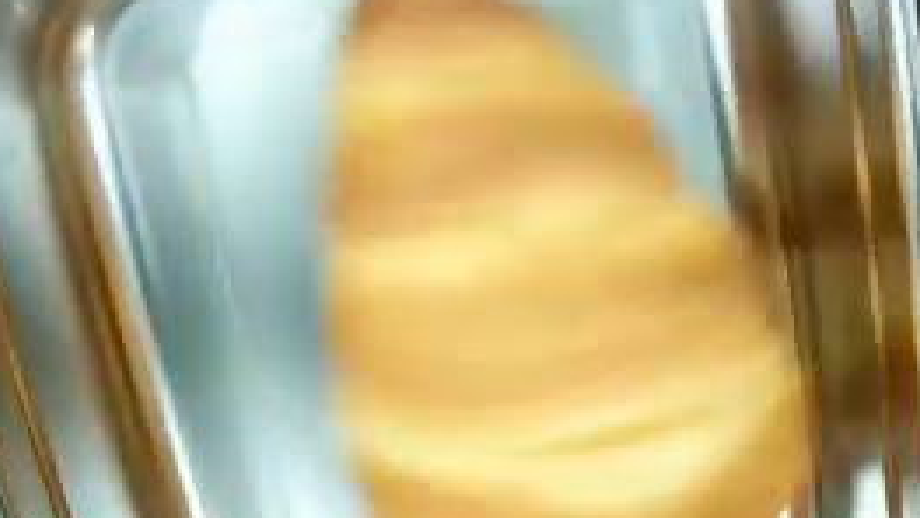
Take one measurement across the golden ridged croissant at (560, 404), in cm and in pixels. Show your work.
True span ≈ 6.2 cm
Opposite edges: (359, 467), (780, 337)
Span in the image = √((780 - 359)² + (467 - 337)²) = 441 px
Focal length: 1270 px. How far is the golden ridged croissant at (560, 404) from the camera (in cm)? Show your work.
Depth = focal length × true span / span in the image = 1270 × 6.2 / 441 = 17.9 cm
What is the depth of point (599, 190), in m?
0.165
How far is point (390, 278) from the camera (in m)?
0.163
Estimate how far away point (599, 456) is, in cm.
16.5
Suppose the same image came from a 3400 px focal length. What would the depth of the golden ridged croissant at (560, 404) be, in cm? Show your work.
Depth = focal length × true span / span in the image = 3400 × 6.2 / 441 = 47.8 cm
